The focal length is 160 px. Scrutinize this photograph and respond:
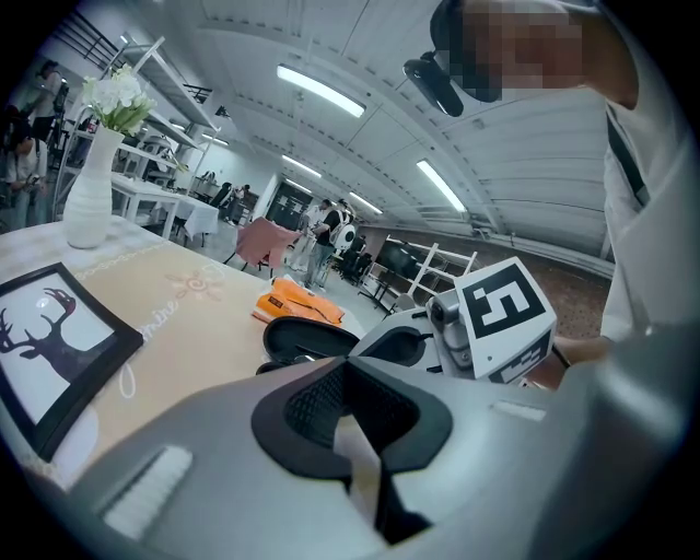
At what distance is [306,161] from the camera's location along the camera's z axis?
14.447ft

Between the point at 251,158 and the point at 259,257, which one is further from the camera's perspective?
the point at 251,158

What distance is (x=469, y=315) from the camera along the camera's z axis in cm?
11.2

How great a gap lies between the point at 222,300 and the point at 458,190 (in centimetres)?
358.5

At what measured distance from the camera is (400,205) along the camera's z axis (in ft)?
14.626

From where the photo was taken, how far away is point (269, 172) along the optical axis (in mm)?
4530

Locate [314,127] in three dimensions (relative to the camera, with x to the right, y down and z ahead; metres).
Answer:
(-0.642, -3.089, 2.714)

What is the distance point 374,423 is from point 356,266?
16.584ft

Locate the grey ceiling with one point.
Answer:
(252, 32)

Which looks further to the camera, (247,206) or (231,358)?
(247,206)

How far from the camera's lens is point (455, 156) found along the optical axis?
1.741 metres

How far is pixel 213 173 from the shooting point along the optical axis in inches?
157.73

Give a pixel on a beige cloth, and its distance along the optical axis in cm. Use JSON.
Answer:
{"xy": [203, 322], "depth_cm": 19.2}

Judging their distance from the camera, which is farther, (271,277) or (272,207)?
(272,207)

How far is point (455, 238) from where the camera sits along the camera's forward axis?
11.756ft

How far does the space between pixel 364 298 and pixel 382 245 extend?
1.722 meters

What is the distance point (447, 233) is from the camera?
380.7 centimetres

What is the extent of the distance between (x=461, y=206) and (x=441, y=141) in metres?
1.198

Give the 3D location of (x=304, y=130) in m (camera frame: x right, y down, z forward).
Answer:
(-0.848, -3.027, 2.729)
